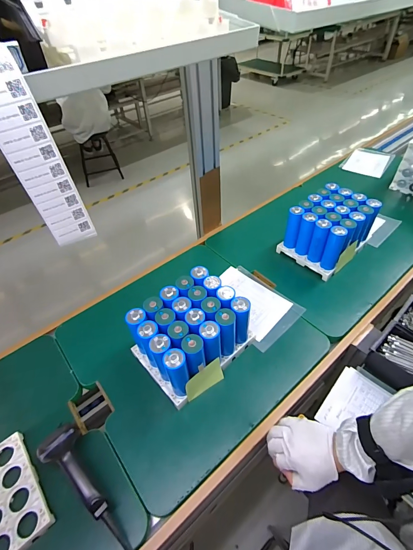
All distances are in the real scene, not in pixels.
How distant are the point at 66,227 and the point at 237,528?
1.29 m

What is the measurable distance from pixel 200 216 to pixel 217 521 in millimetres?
1166

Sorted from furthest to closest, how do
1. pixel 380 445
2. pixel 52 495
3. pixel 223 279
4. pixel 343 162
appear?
1. pixel 343 162
2. pixel 223 279
3. pixel 52 495
4. pixel 380 445

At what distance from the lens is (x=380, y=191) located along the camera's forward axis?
3.775ft

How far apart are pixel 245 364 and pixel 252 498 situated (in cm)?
81.6

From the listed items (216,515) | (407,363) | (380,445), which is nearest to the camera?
(380,445)

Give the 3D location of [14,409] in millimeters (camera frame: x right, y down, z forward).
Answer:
(-449, 316, 672)

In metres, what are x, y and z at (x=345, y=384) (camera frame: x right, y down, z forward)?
(0.308, 0.245, 0.640)

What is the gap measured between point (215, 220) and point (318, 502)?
2.605 feet

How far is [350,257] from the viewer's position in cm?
83.8

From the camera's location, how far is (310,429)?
51.8 cm

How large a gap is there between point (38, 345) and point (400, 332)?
87.5 centimetres

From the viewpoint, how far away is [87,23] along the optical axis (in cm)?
34.5

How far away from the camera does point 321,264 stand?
80.9 cm

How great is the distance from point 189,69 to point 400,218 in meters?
0.95

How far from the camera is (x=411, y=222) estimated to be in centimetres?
108.6

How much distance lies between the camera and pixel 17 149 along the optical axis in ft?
1.06

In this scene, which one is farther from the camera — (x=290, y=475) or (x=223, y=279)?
(x=223, y=279)

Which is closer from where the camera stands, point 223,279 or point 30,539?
point 30,539

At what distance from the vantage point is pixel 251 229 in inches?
39.04

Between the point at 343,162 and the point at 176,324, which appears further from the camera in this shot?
the point at 343,162

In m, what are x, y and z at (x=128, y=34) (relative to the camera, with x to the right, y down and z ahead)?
(-0.097, -0.302, 0.359)

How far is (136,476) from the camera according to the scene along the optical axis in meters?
0.51
